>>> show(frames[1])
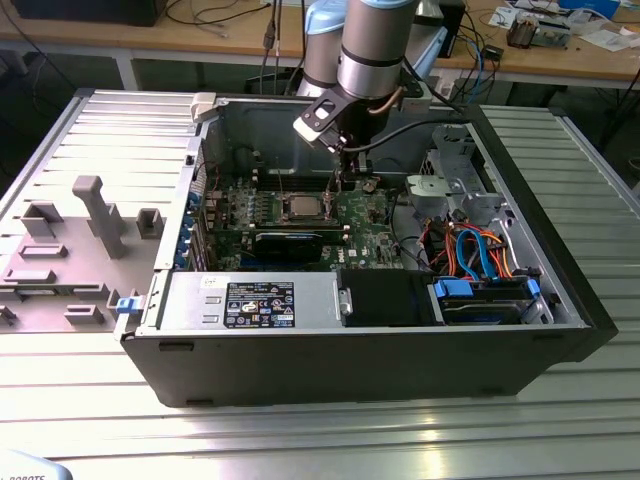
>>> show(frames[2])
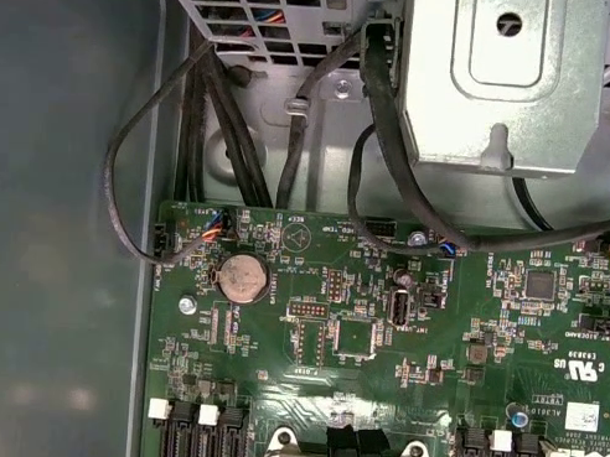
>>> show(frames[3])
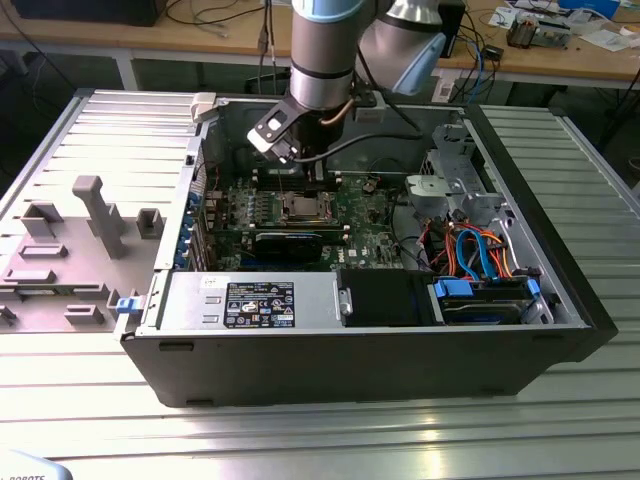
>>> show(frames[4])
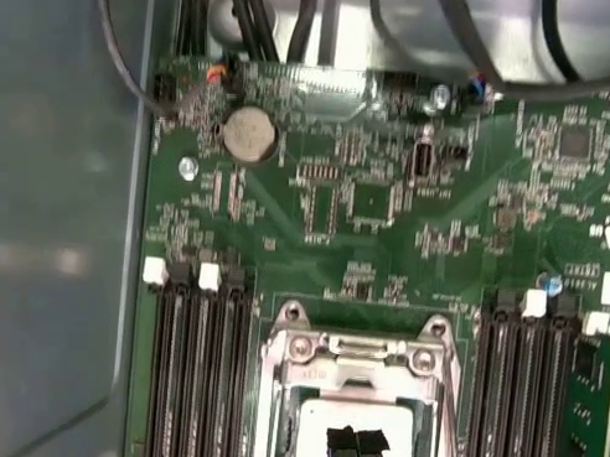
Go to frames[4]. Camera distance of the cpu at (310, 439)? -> Approx. 17.8 cm
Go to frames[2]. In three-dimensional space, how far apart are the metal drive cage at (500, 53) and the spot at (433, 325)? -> Approx. 11.5 cm
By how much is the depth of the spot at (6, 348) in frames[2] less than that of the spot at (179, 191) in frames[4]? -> 6.7 cm
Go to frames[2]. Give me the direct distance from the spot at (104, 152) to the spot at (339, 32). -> Approx. 9.3 cm
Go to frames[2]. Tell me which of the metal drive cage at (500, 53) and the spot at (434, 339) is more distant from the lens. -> The spot at (434, 339)
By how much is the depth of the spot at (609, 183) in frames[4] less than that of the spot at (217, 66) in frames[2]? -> 3.6 cm
